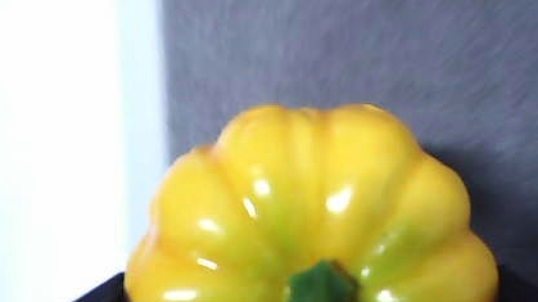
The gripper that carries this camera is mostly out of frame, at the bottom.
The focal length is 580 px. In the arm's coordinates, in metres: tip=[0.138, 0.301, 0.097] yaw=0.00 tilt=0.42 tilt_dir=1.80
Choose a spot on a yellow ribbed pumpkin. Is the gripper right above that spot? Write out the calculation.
Yellow ribbed pumpkin: pixel (312, 283)
Where the gripper would land: (314, 290)
Offset right in the picture ≈ 0.002 m
Offset up in the picture ≈ 0.007 m
Picture right, in the arm's axes = (cos(yaw), sin(yaw)) = (cos(0.00), sin(0.00)) = (1.000, 0.000)
Picture up, in the arm's axes = (-sin(yaw), cos(yaw)) = (0.000, 1.000)
Move = offset right × picture right + offset up × picture up = 0.002 × (1.000, 0.000) + 0.007 × (0.000, 1.000) = (0.002, 0.007) m
New position = tip + move = (0.138, 0.301) + (0.002, 0.007) = (0.140, 0.308) m
Distance to move = √(0.002² + 0.007²) = 0.007 m
Lined up (within 0.02 m)? 0.007 < 0.02, so yes
